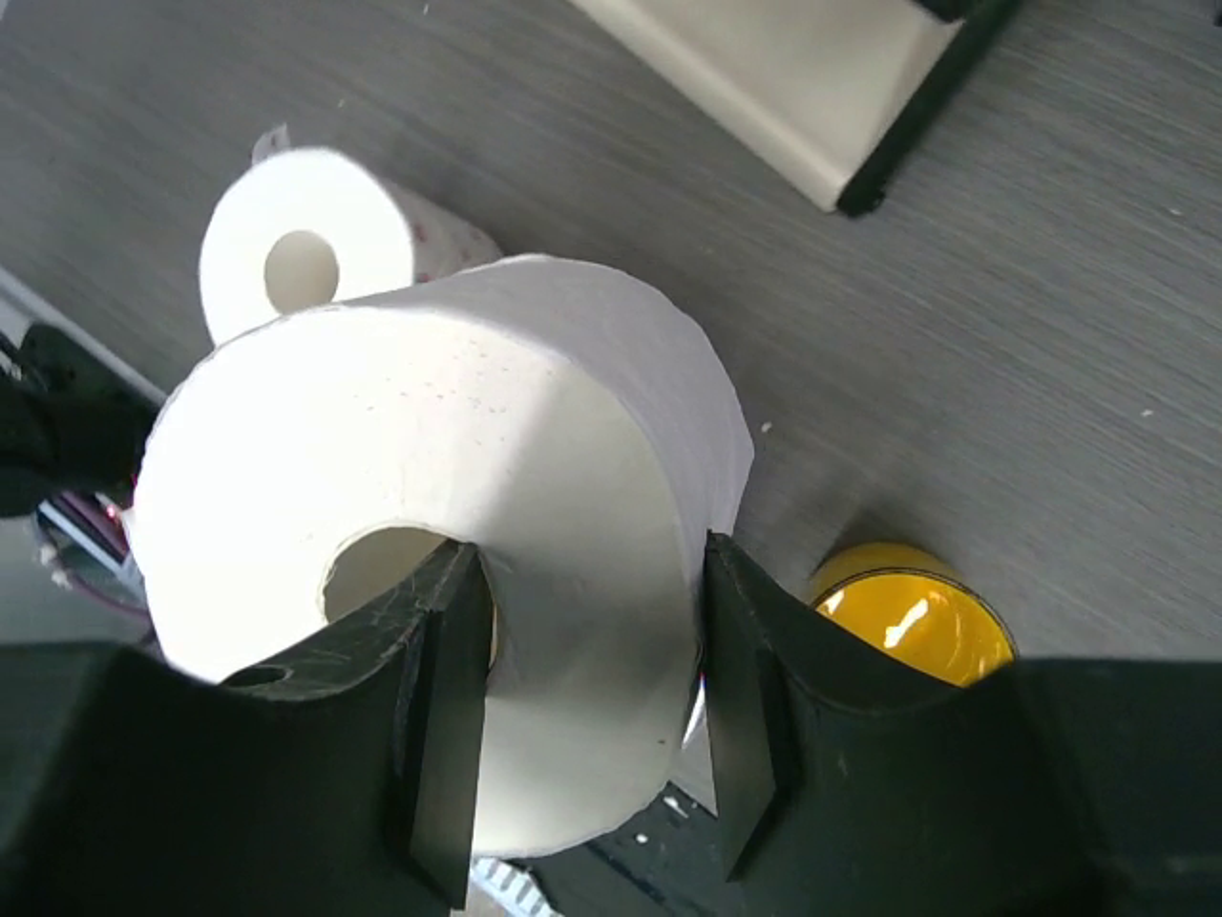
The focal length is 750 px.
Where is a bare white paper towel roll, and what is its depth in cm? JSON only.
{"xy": [527, 409], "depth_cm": 11.5}
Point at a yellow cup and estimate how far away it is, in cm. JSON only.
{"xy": [888, 593], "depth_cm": 29.6}
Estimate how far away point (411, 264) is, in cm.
30.7
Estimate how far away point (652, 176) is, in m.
0.394
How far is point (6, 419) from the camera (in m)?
0.378
